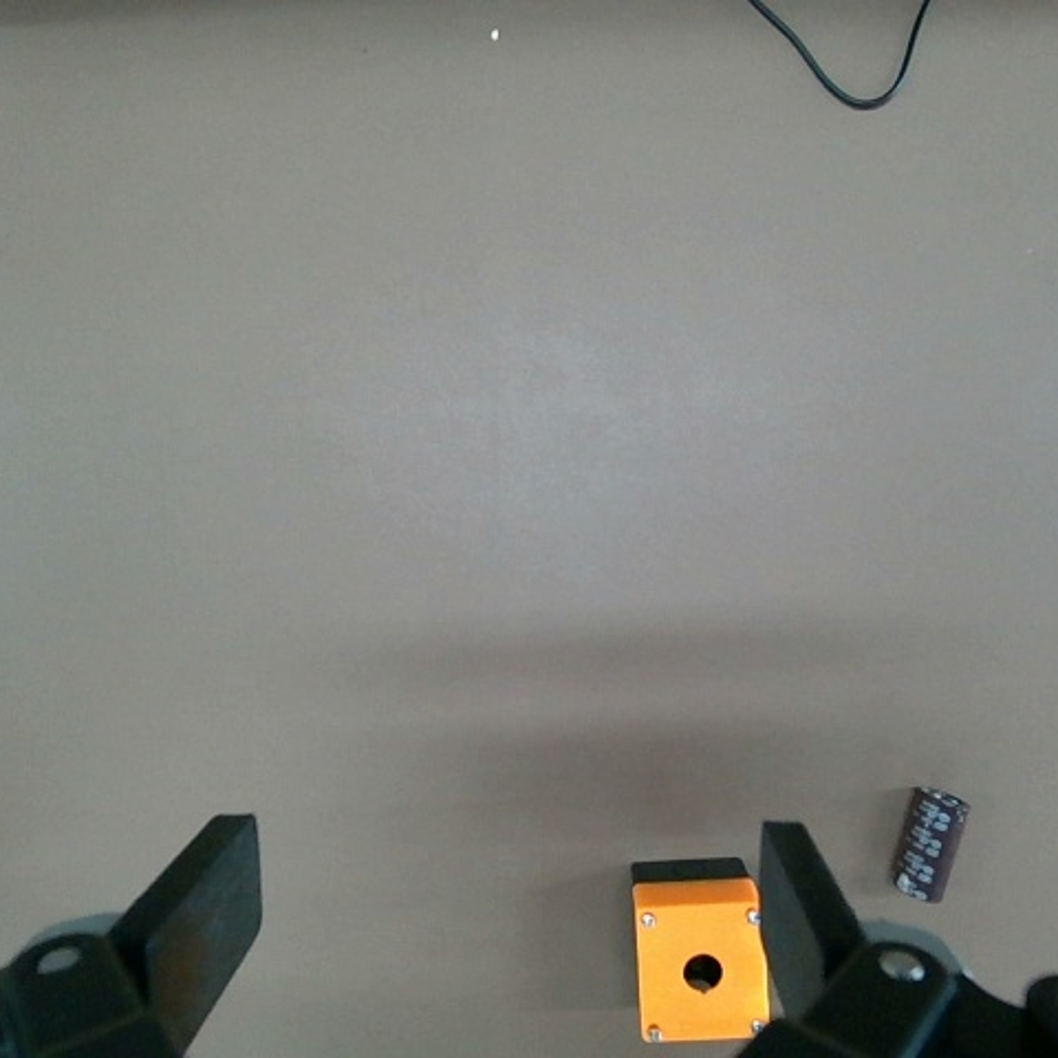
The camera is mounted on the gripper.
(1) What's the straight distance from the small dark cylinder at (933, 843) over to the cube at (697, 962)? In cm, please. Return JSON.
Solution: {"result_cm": 15.7}
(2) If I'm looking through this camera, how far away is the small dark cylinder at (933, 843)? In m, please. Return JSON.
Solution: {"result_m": 0.505}
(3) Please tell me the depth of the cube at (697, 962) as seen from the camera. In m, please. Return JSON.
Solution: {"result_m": 0.494}
